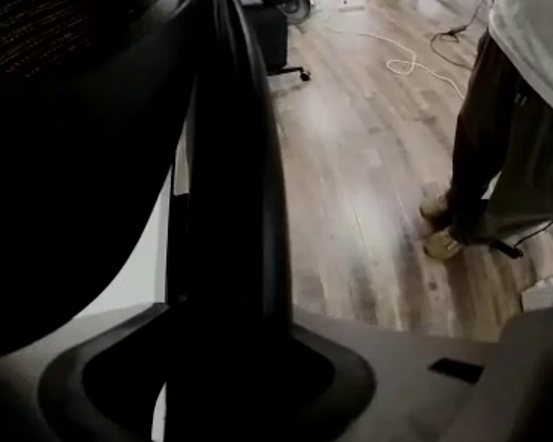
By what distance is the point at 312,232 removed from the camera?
1101 mm

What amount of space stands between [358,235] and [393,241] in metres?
0.15

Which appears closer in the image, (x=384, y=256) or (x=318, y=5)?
(x=384, y=256)

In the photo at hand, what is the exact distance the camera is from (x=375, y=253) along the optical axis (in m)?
1.02

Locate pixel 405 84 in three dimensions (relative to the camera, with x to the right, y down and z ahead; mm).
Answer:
(850, -791, 1249)

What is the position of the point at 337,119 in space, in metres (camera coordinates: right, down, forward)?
(0.381, -0.576, 1.274)

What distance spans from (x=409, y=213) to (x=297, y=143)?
2.234 ft

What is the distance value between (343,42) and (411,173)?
118.8cm

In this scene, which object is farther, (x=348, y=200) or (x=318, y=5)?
(x=318, y=5)

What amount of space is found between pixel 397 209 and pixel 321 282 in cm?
47.7

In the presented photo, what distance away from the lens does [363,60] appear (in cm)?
138.1

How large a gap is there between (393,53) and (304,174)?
115.9 centimetres

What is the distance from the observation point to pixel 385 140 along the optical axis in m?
1.17

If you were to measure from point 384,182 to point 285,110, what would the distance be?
746 mm

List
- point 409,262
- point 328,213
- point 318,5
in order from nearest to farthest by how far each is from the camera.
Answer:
point 409,262, point 328,213, point 318,5

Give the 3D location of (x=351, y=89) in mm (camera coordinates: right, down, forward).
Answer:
(515, -803, 1325)

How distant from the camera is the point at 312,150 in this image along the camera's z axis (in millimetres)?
1244

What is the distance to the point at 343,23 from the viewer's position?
5.151 ft

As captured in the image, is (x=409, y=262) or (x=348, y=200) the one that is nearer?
(x=409, y=262)

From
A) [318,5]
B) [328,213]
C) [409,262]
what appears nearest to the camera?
[409,262]

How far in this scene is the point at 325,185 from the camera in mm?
1163

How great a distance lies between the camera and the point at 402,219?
103.6 cm

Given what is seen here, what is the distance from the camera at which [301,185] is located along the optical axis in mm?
1191
